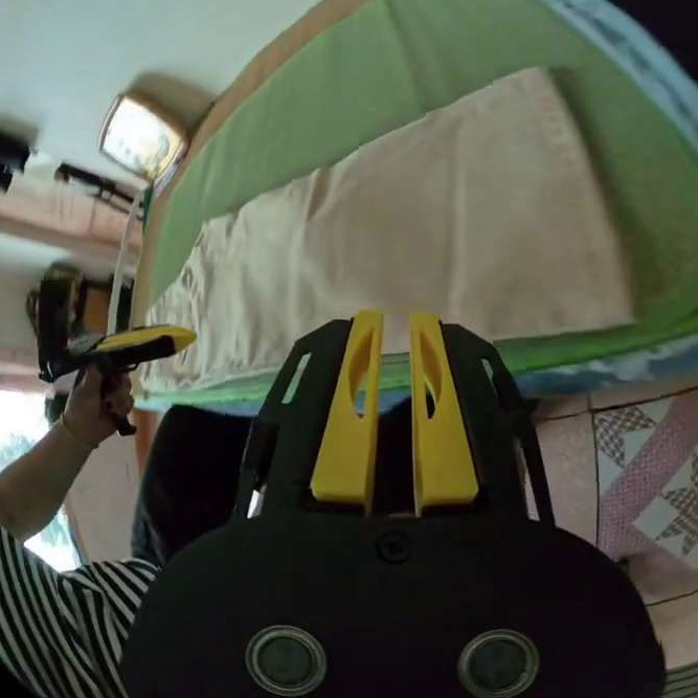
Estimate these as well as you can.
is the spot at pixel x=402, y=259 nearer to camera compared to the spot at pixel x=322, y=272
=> yes
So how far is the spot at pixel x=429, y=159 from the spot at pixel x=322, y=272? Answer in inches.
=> approx. 8.3 in
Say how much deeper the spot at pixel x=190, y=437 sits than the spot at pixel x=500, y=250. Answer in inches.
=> approx. 17.2 in
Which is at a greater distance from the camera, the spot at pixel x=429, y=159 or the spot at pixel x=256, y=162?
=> the spot at pixel x=256, y=162
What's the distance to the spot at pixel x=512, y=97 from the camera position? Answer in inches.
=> approx. 9.3 in
